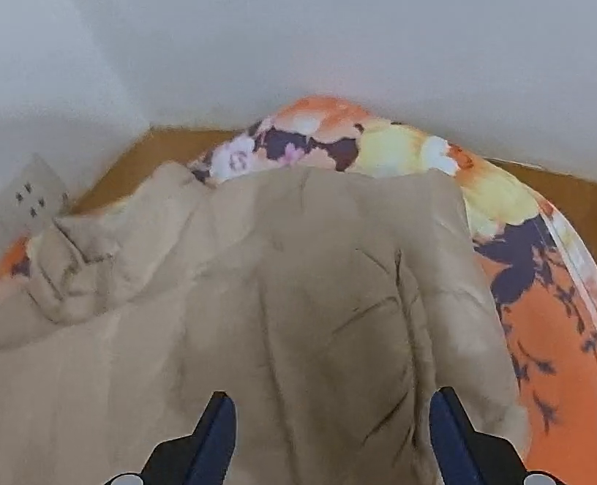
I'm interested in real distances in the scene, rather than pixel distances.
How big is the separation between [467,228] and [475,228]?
0.039 meters

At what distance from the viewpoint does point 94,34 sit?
1.529 ft

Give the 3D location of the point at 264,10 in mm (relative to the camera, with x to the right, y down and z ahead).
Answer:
(-29, -186, 324)

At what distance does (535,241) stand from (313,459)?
0.168 meters

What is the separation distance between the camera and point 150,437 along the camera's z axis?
0.194 metres

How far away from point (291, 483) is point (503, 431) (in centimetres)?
8.6

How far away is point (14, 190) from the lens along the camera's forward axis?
0.446 m

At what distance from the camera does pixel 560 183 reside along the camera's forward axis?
0.271 meters

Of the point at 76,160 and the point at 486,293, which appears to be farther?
the point at 76,160

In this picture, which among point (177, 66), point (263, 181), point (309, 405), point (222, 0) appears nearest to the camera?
point (309, 405)

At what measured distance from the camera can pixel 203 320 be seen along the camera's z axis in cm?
22.6

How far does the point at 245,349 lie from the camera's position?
20.5cm

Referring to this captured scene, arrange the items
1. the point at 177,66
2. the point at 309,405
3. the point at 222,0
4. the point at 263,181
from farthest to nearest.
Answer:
the point at 177,66 → the point at 222,0 → the point at 263,181 → the point at 309,405

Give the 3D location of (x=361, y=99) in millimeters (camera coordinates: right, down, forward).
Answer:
(49, -116, 349)

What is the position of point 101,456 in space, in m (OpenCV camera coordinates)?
(-0.104, 0.106, 0.195)

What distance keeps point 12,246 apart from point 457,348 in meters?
0.453

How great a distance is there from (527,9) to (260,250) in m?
0.211

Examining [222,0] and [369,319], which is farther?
[222,0]

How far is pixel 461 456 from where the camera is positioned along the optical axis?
82 mm

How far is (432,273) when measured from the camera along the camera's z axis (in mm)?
192

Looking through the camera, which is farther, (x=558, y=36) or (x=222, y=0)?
(x=222, y=0)

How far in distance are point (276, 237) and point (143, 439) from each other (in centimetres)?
12.3

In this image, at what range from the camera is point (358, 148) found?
0.300 meters
